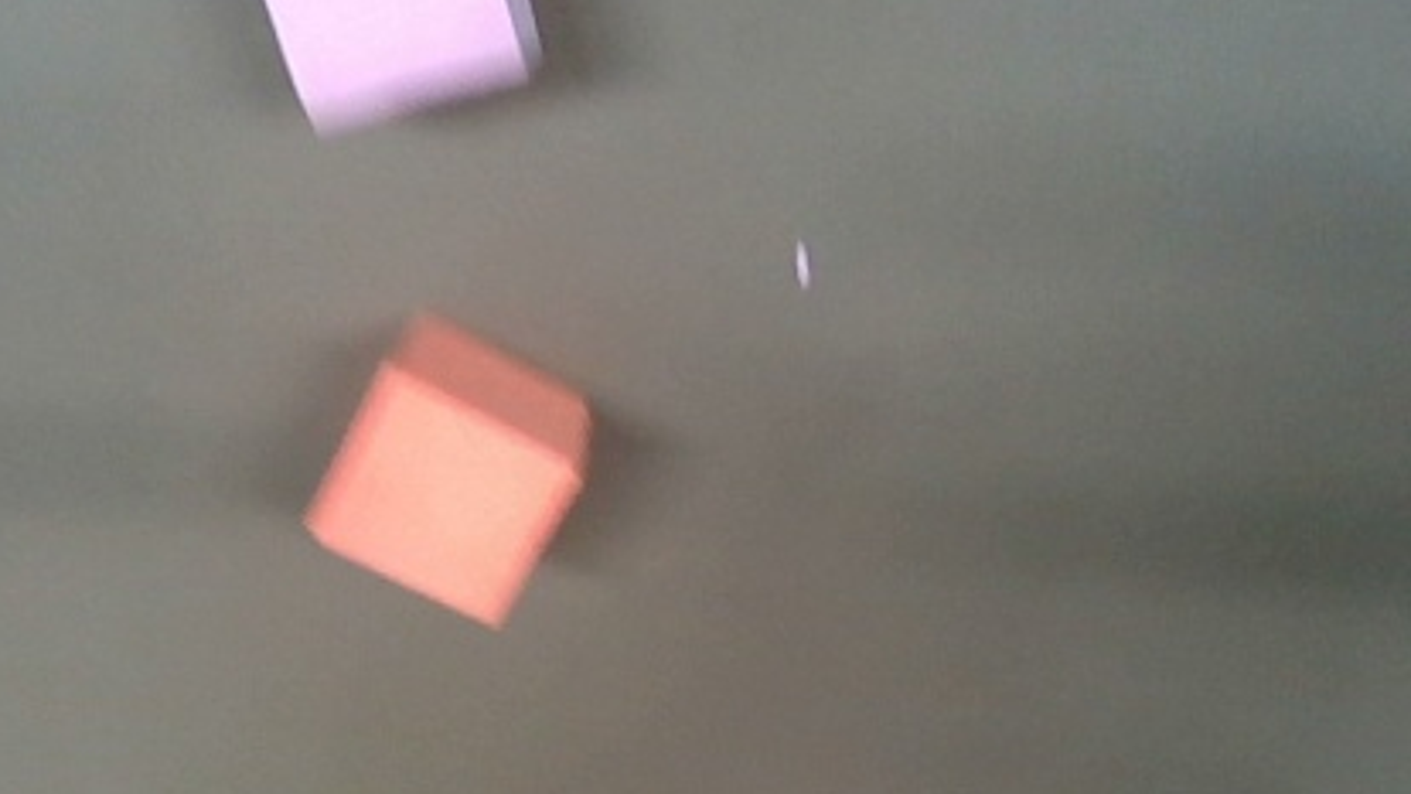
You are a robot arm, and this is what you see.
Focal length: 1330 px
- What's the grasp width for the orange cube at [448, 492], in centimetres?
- It's about 6.6 cm across.
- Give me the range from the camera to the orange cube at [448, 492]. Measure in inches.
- Somewhere near 15.3 in.
